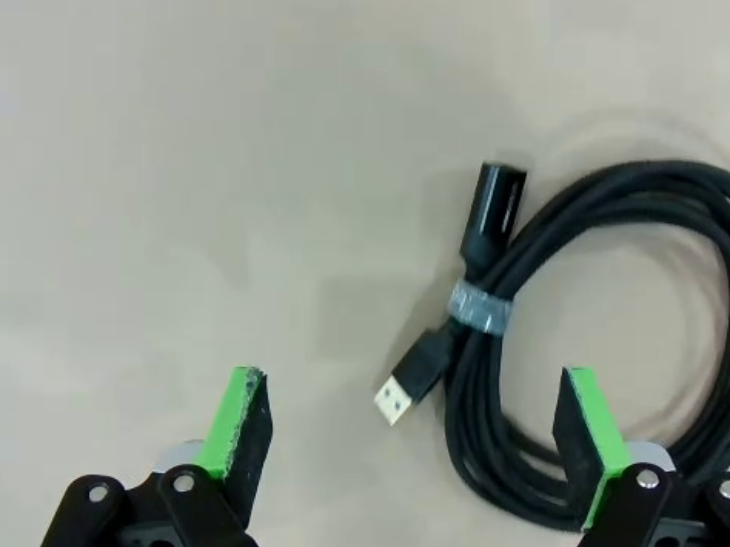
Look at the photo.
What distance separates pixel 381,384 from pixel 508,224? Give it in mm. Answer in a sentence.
The distance is about 71 millimeters.
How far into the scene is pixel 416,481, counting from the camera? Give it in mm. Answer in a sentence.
I'd estimate 198 millimeters.
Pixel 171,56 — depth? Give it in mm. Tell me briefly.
Maybe 176 millimeters.
